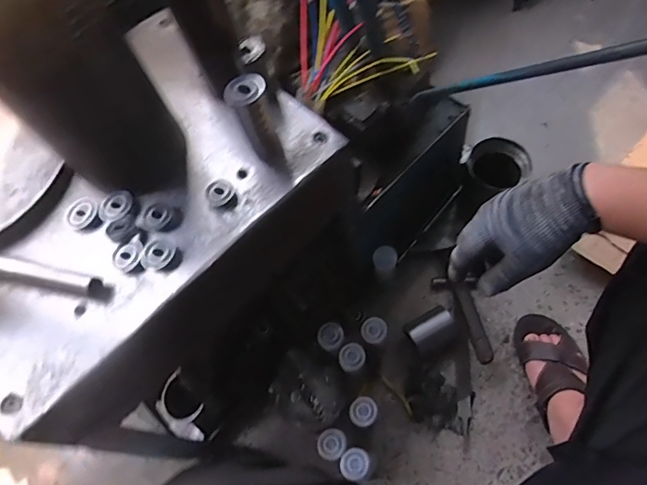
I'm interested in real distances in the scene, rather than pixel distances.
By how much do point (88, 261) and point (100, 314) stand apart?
6.4 cm

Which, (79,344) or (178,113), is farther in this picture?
(178,113)

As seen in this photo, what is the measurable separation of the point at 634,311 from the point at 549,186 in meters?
0.209

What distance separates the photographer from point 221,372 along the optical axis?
0.836 m

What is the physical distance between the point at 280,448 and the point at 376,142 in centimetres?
55.3

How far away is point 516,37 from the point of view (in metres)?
1.279

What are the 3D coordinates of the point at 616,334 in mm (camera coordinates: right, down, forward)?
(327, 103, 490)

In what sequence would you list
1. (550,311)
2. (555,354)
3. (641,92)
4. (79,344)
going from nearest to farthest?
1. (79,344)
2. (555,354)
3. (550,311)
4. (641,92)

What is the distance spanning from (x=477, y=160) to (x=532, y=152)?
447 millimetres

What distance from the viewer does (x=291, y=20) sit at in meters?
0.751

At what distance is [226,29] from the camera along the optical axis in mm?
545

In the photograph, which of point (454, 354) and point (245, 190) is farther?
point (454, 354)

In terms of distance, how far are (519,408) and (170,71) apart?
0.770 metres

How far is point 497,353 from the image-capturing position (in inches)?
33.74

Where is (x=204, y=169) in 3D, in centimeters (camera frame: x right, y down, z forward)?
(-13.9, -8.7, 58.6)

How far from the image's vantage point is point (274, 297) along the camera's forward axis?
33.25 inches

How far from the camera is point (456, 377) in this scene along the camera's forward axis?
84.3 cm

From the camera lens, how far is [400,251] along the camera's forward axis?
102.6cm

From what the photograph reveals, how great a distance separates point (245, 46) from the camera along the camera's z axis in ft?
1.855

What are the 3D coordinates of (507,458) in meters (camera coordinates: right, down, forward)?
(0.318, 0.373, 0.777)

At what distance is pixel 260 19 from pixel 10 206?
0.437m

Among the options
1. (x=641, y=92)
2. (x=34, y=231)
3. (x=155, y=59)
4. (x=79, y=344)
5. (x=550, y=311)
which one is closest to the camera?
(x=79, y=344)

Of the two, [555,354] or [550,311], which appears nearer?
[555,354]
